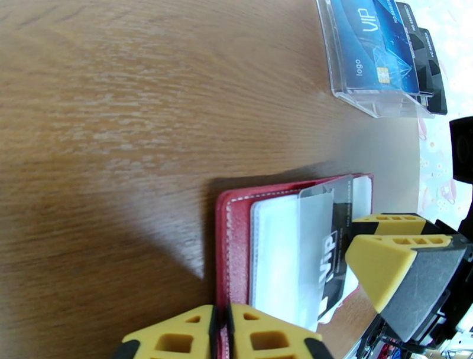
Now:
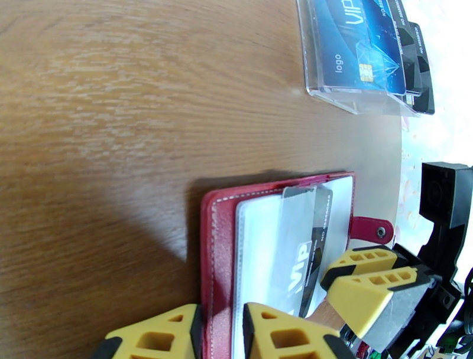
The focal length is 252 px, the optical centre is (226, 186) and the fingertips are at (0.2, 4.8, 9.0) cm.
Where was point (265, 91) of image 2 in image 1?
[298, 90]
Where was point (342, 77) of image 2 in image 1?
[362, 79]
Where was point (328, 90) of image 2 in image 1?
[350, 91]
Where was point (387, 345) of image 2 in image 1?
[414, 332]
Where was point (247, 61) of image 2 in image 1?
[280, 62]
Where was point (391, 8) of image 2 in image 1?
[402, 15]
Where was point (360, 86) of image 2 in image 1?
[379, 87]
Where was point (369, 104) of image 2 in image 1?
[387, 105]
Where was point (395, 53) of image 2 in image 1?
[408, 56]
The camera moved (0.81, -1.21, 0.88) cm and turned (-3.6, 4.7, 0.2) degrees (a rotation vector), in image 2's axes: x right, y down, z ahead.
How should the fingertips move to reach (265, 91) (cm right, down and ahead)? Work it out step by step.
Match in image 1: (298, 90)
Lens distortion: too large to triangulate
Depth by eye ≈ 9.8 cm
Right of the camera ≈ 1.7 cm
Down from the camera ≈ -3.9 cm
From the fingertips = (right, down, depth) - fingertips = (1.7, -3.9, 9.8) - (0.2, 4.8, 9.0) = (1.5, -8.7, 0.8) cm
Between the fingers? no
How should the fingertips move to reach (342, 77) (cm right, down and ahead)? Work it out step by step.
Match in image 1: (362, 79)
Lens distortion: too large to triangulate
Depth by eye ≈ 11.5 cm
Right of the camera ≈ 6.3 cm
Down from the camera ≈ -5.9 cm
From the fingertips = (right, down, depth) - fingertips = (6.3, -5.9, 11.5) - (0.2, 4.8, 9.0) = (6.1, -10.7, 2.5) cm
Between the fingers? no
